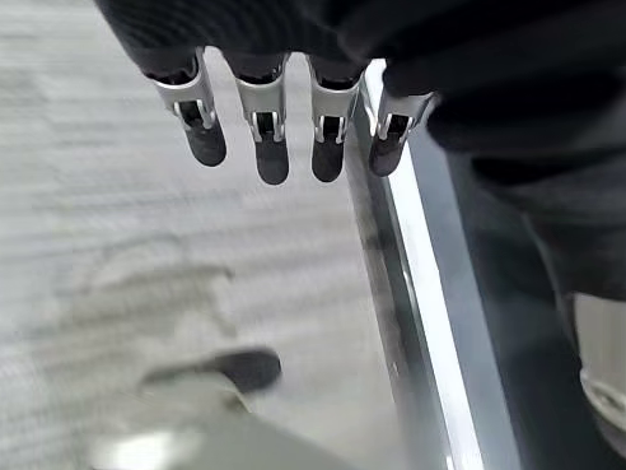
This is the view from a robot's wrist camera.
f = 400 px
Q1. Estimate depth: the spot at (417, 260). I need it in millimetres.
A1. 497mm

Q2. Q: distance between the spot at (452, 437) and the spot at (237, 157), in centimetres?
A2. 45.4cm

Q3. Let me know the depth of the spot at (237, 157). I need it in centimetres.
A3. 58.0cm

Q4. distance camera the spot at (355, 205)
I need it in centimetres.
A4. 61.2cm

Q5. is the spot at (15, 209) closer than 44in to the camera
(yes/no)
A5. yes

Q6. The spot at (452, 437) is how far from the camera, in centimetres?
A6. 45.2cm

